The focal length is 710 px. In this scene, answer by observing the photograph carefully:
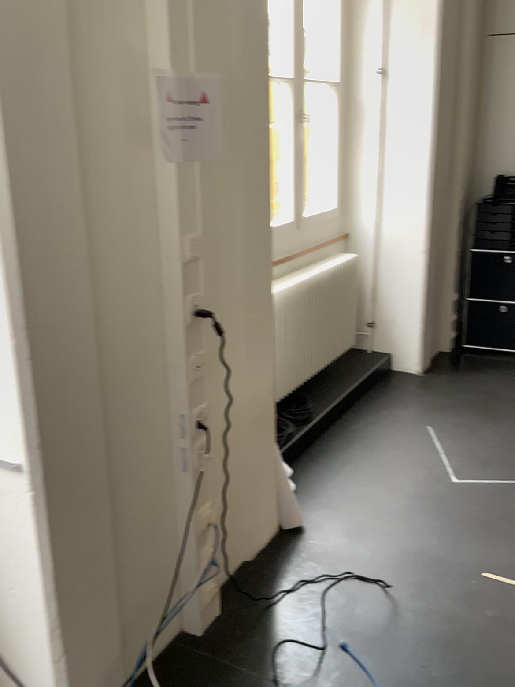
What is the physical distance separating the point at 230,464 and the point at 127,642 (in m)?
0.71

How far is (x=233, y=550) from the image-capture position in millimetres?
2680

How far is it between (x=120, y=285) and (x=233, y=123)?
717mm

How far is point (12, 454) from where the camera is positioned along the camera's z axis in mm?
1649

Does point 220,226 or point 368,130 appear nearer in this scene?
point 220,226

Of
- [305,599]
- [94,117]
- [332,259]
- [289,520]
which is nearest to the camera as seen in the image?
[94,117]

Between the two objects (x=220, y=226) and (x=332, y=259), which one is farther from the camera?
(x=332, y=259)

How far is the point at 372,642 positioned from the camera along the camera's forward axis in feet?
7.45

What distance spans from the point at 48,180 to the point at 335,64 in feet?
10.1

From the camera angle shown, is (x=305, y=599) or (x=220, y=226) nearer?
(x=220, y=226)

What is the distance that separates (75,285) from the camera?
1.71 metres

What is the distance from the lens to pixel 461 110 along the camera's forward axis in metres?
4.77

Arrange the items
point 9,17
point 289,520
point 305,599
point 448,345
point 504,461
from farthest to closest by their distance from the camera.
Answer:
point 448,345 > point 504,461 > point 289,520 > point 305,599 > point 9,17

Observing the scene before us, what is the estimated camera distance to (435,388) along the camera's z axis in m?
4.39

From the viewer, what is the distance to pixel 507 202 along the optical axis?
4.90 metres

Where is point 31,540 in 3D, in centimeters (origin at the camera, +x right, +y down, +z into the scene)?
(-54, 47, 171)

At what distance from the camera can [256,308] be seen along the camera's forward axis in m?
2.54

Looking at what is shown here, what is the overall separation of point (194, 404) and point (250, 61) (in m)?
1.12

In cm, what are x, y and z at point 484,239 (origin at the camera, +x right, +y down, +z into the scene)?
(159, -73, 492)

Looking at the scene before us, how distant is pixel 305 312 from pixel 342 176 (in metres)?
1.06

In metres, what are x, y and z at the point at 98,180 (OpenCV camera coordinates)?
(-0.40, -0.41, 1.78)

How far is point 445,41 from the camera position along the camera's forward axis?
419 cm

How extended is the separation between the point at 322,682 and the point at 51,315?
4.44 feet
